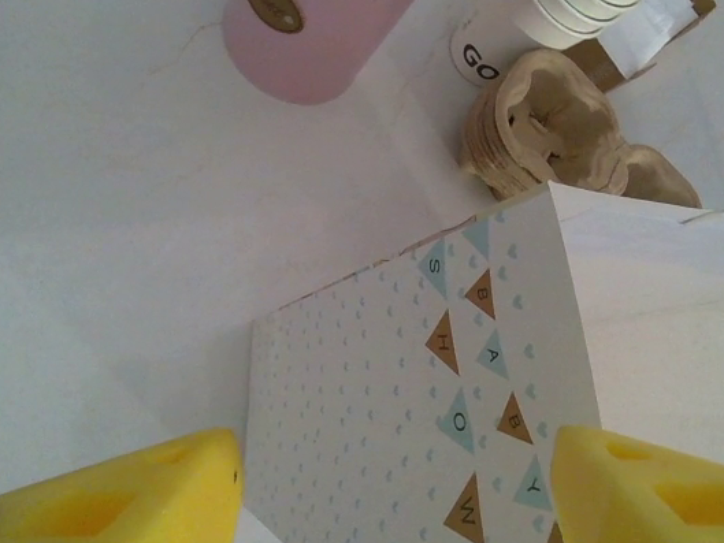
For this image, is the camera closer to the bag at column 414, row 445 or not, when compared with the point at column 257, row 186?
Yes

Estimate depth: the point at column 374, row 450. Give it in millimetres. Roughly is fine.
181mm

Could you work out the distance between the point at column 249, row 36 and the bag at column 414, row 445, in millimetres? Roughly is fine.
284mm

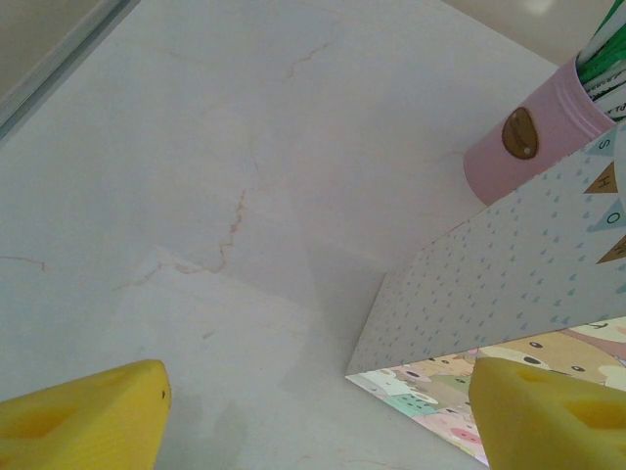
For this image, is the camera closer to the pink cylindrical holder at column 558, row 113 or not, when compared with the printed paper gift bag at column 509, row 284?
No

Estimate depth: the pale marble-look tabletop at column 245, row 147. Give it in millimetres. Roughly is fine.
385mm

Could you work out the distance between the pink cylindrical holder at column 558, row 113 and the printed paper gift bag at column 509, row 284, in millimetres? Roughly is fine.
248mm

